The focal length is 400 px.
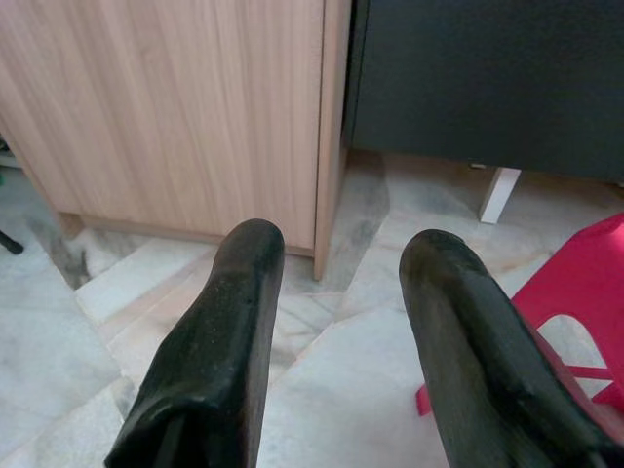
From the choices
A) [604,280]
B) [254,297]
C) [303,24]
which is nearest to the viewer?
[254,297]

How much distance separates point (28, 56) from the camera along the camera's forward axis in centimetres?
56.7

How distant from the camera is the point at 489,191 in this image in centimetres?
90.4

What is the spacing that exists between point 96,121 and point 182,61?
0.204 m

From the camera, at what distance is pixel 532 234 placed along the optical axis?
94.3cm

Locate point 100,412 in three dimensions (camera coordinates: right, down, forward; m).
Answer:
(-0.337, 0.283, 0.612)

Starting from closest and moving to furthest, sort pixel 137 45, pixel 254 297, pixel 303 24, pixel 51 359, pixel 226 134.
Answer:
pixel 254 297
pixel 303 24
pixel 137 45
pixel 226 134
pixel 51 359

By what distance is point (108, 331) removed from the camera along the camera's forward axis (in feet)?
2.338

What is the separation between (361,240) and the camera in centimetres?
90.3

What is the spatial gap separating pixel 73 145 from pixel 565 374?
779 mm

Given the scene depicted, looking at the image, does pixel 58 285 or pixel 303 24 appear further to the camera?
pixel 58 285

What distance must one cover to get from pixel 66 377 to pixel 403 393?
0.558 meters

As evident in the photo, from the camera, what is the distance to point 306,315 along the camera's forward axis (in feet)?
2.475

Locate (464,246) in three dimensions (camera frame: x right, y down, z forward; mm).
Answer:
(36, 3, 95)

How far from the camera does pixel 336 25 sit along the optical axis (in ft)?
1.566

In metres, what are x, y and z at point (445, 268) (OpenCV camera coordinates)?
(0.027, 0.008, 0.083)

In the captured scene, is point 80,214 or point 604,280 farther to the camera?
point 80,214

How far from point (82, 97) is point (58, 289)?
1.281 ft

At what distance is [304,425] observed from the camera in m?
0.608

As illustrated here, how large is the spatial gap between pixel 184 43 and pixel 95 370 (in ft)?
1.772

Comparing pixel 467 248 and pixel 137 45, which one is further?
pixel 137 45

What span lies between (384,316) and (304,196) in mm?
285

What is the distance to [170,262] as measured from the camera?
83.1 centimetres
